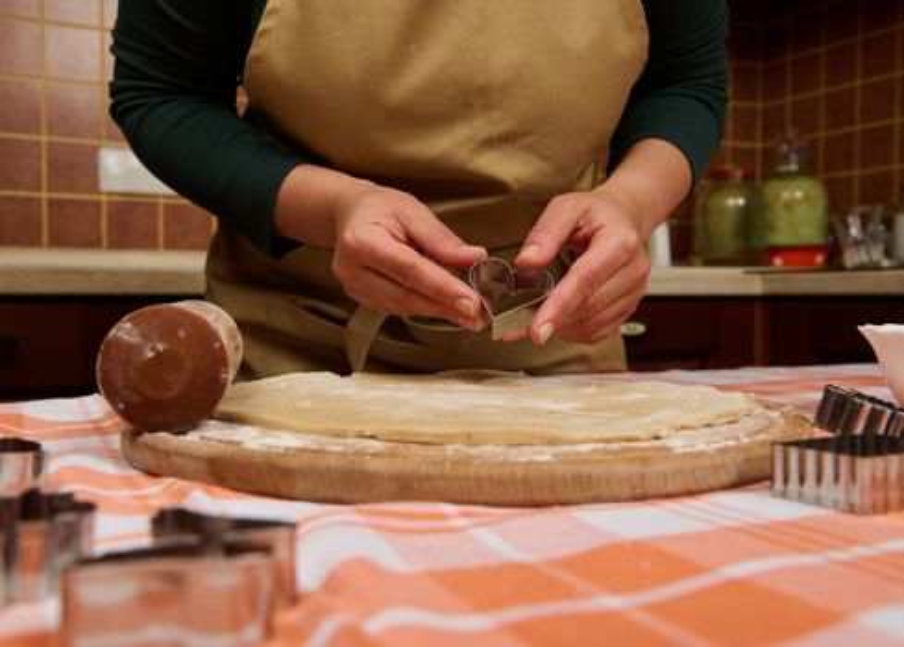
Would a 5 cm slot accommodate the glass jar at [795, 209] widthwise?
no
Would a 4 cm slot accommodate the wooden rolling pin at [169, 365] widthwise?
no
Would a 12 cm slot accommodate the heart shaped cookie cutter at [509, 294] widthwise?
yes
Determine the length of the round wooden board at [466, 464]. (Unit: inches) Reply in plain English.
Taking its longest dimension, the round wooden board at [466, 464] measures about 15 in.
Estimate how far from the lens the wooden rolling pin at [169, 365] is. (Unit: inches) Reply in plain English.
Measured from the camera, the wooden rolling pin at [169, 365] is 35 in away.
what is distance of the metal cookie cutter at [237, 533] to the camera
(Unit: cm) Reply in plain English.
The z-distance from the camera to the metal cookie cutter at [237, 533] is 66 cm.
